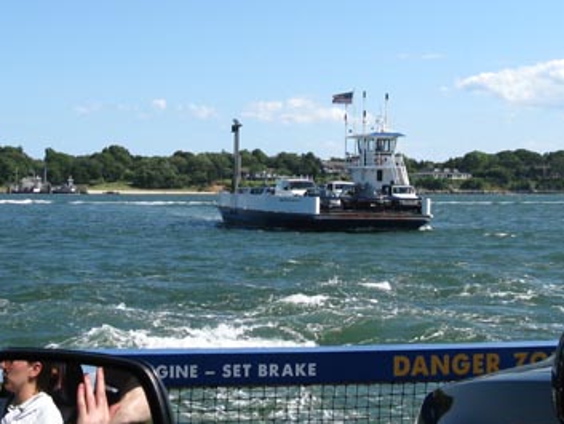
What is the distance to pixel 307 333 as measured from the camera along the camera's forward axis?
56.7ft

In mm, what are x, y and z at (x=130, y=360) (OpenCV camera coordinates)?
(-254, 248, 1694)

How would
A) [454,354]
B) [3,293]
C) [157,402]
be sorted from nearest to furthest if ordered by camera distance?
[157,402] < [454,354] < [3,293]

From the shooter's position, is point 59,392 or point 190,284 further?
point 190,284

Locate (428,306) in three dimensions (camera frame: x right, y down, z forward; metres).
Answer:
(3.20, 2.05, 22.55)

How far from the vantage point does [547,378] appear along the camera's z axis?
2.73 m

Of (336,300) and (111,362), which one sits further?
(336,300)

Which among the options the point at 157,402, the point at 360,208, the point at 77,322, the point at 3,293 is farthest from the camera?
the point at 360,208

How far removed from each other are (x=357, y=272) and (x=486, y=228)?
3381 centimetres

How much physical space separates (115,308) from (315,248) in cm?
2538

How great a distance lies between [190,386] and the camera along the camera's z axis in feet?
14.2

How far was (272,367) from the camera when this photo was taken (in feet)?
14.4

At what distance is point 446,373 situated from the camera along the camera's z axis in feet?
15.2

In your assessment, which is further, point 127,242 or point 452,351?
point 127,242

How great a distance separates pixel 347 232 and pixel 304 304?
3740 cm

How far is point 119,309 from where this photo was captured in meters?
20.8

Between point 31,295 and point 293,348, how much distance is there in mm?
20001

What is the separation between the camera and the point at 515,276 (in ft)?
103

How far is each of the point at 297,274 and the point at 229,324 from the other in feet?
45.0

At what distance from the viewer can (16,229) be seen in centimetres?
5865

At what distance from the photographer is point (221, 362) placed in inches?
171

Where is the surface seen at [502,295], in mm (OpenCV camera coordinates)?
(5377, 2019, 25314)

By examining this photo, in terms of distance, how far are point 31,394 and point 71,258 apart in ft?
117
